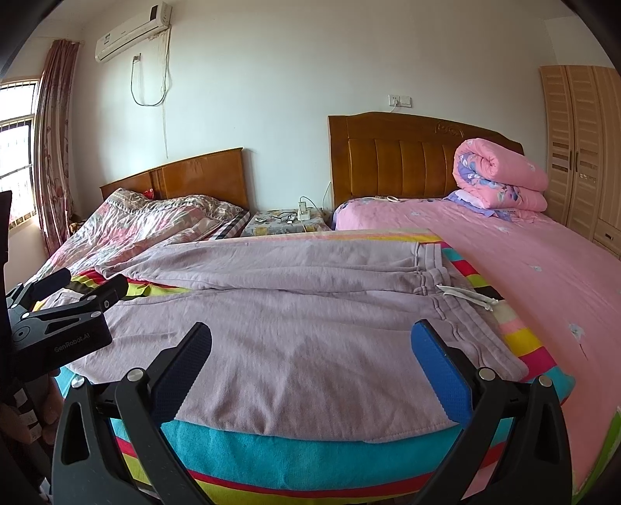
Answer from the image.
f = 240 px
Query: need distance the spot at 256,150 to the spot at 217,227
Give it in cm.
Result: 62.7 centimeters
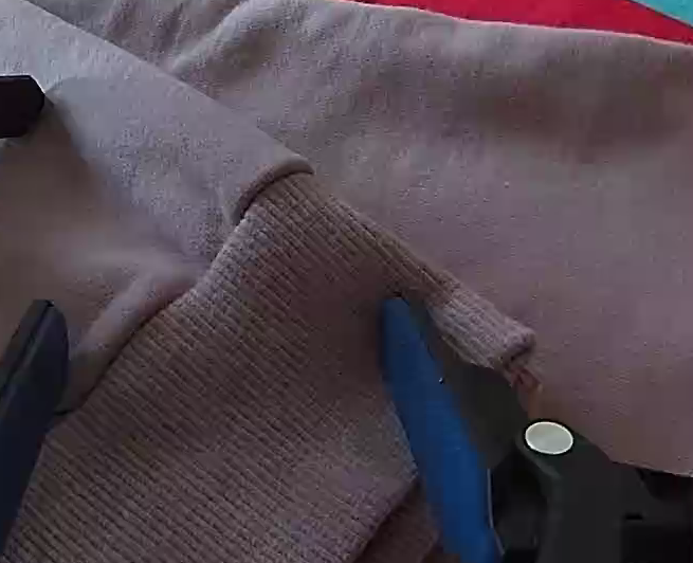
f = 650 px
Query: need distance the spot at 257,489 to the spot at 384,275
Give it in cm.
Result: 4.5 centimeters
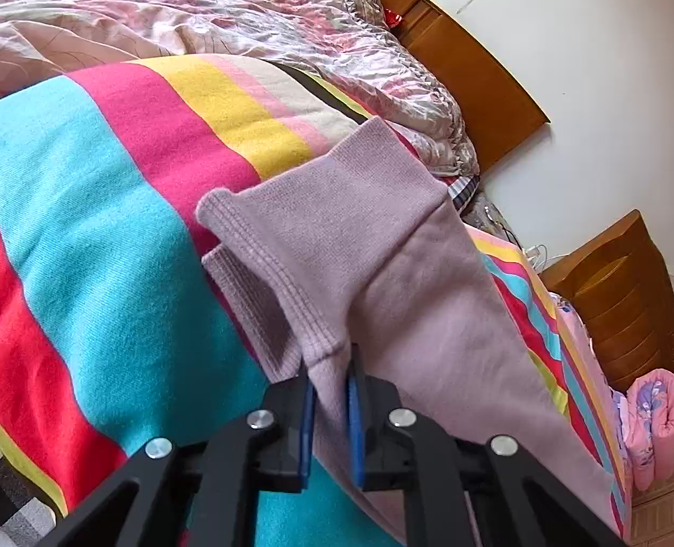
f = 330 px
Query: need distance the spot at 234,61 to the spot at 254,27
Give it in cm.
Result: 68.0 centimeters
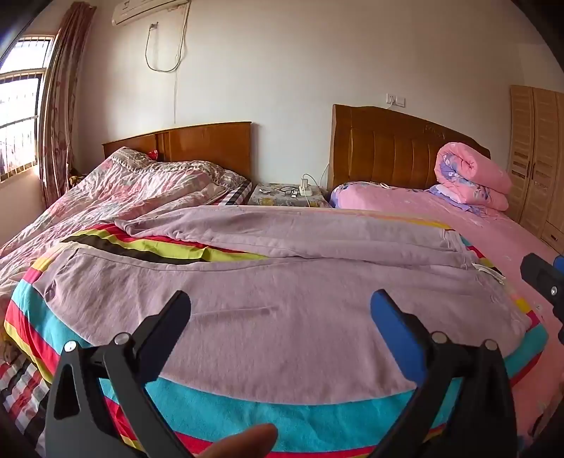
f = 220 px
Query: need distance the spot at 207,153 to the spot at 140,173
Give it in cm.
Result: 54.8 centimeters
